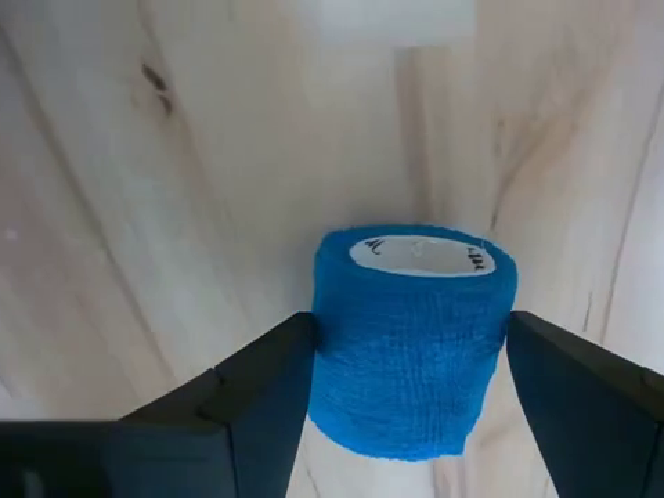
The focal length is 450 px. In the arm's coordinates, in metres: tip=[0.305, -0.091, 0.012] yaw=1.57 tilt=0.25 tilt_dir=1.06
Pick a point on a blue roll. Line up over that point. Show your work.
Blue roll: at (411, 339)
Spot straight below the gripper: (411, 327)
Error right in the picture: about -0.003 m
Error up in the picture: about 0.006 m (measured in the arm's xy plane; from this camera angle, the point appears below the landing spot)
Picture right, in the arm's axes = (cos(yaw), sin(yaw)) = (cos(1.57), sin(1.57)) = (0.001, 1.000)
Picture up, in the arm's axes = (-sin(yaw), cos(yaw)) = (-1.000, 0.001)
Move = error right * picture right + error up * picture up = -0.003 * (0.001, 1.000) + 0.006 * (-1.000, 0.001) = (-0.006, -0.003) m
Goal = tip + move = (0.305, -0.091) + (-0.006, -0.003) = (0.299, -0.094) m
Distance to move = sqrt((-0.006)^2 + (-0.003)^2) = 0.007 m
Lined up already (within 0.02 m)? 0.007 < 0.02, so yes
